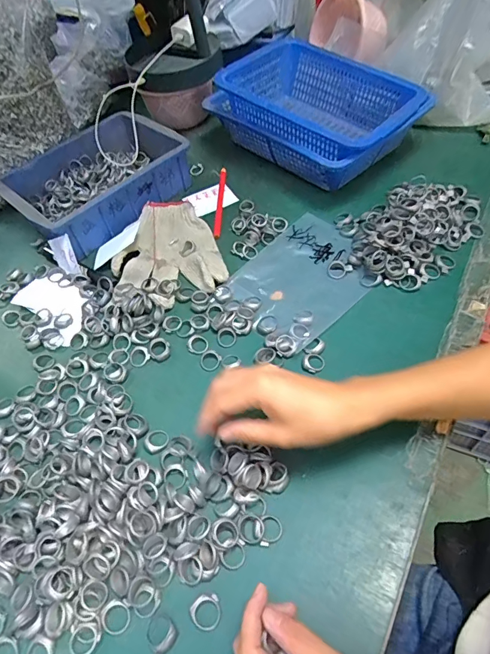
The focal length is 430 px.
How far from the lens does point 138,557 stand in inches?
13.86

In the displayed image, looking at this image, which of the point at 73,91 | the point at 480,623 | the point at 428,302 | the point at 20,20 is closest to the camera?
the point at 480,623

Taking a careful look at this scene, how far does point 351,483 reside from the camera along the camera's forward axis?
378mm

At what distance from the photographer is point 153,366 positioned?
476mm

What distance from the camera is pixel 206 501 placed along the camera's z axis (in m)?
0.377

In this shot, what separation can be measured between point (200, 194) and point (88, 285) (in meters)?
0.230

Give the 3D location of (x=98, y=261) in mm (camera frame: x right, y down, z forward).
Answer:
(-203, -91, 592)

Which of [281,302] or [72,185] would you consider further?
[72,185]

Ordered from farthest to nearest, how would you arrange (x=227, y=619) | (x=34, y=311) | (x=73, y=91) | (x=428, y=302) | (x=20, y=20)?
(x=73, y=91)
(x=20, y=20)
(x=34, y=311)
(x=428, y=302)
(x=227, y=619)

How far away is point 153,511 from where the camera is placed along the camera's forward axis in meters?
0.368

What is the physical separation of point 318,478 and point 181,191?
477mm

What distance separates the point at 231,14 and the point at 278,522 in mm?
883

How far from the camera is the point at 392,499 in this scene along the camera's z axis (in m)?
0.366

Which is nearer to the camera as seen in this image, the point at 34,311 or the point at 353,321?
the point at 353,321

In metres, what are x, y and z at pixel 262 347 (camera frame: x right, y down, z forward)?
(0.019, 0.022, 0.468)

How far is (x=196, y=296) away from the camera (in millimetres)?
530

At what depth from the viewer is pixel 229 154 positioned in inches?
28.88

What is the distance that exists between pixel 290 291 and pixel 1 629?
16.49 inches

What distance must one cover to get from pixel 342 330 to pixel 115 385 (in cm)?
25.8

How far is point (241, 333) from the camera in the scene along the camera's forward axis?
1.599 feet

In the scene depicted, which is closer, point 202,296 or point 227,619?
point 227,619

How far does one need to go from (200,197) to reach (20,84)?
29.2 centimetres

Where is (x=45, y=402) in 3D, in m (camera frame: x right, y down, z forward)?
(-0.216, 0.082, 0.464)
